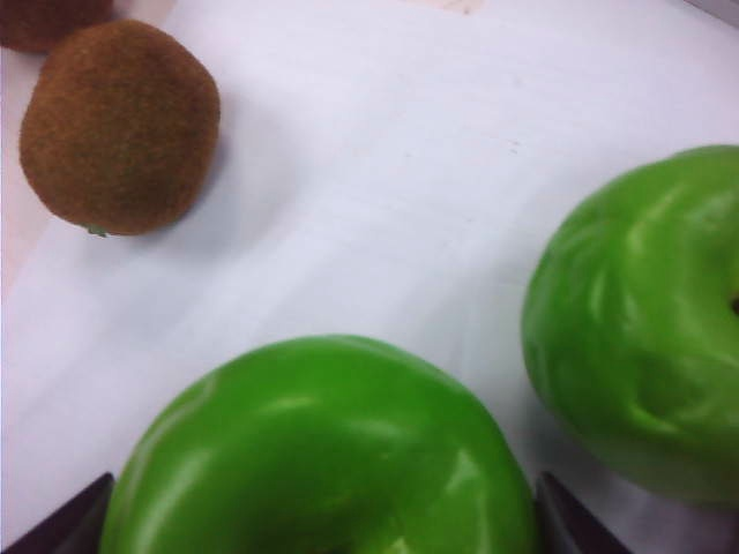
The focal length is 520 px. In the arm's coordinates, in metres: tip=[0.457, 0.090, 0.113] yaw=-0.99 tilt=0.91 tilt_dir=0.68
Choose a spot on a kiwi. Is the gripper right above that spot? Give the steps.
Kiwi: pixel (119, 129)
Where the gripper would land: (327, 479)
Offset right in the picture ≈ -0.073 m
Offset up in the picture ≈ 0.096 m
Picture right, in the arm's axes = (cos(yaw), sin(yaw)) = (cos(-0.99), sin(-0.99)) = (0.549, -0.836)
Picture up, in the arm's axes = (-sin(yaw), cos(yaw)) = (0.836, 0.549)
Move = offset right * picture right + offset up * picture up = -0.073 * (0.549, -0.836) + 0.096 * (0.836, 0.549) = (0.040, 0.114) m
New position = tip + move = (0.457, 0.090) + (0.040, 0.114) = (0.497, 0.204) m
Length of the move = sqrt(0.040^2 + 0.114^2) = 0.121 m
Lined up (within 0.02 m)? 0.121 >= 0.02, so no
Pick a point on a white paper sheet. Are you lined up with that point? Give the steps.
White paper sheet: pixel (409, 147)
Where the gripper would land: (327, 479)
Offset right in the picture ≈ 0.009 m
Offset up in the picture ≈ 0.115 m
Picture right, in the arm's axes = (cos(yaw), sin(yaw)) = (cos(-0.99), sin(-0.99)) = (0.549, -0.836)
Picture up, in the arm's axes = (-sin(yaw), cos(yaw)) = (0.836, 0.549)
Move = offset right * picture right + offset up * picture up = 0.009 * (0.549, -0.836) + 0.115 * (0.836, 0.549) = (0.101, 0.056) m
New position = tip + move = (0.457, 0.090) + (0.101, 0.056) = (0.558, 0.146) m
Length of the move = sqrt(0.101^2 + 0.056^2) = 0.115 m
Lined up (within 0.02 m)? 0.115 >= 0.02, so no
